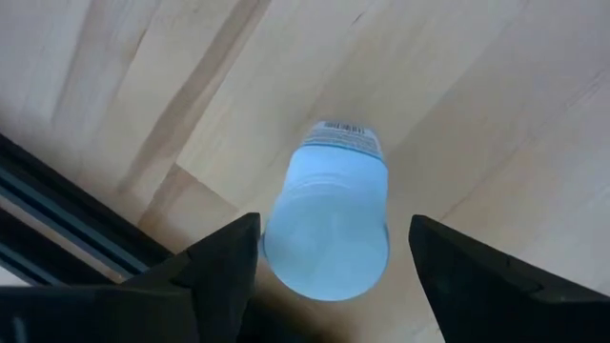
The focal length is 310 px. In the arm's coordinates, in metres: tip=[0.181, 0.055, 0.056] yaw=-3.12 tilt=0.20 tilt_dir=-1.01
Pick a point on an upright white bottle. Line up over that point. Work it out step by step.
Upright white bottle: pixel (328, 221)
Going straight down, the gripper lands at: (336, 228)
Gap right in the image ~ -0.002 m
Gap up in the image ~ 0.009 m
Image right, in the arm's axes = (cos(yaw), sin(yaw)) = (cos(-3.12), sin(-3.12)) = (-1.000, -0.022)
Image up, in the arm's axes = (-sin(yaw), cos(yaw)) = (0.022, -1.000)
Move = gap right * image right + gap up * image up = -0.002 * (-1.000, -0.022) + 0.009 * (0.022, -1.000) = (0.002, -0.009) m
New position = tip + move = (0.181, 0.055) + (0.002, -0.009) = (0.183, 0.046) m
Distance to move = sqrt(0.002**2 + (-0.009)**2) = 0.009 m
Already lined up (within 0.02 m)? 0.009 < 0.02, so yes
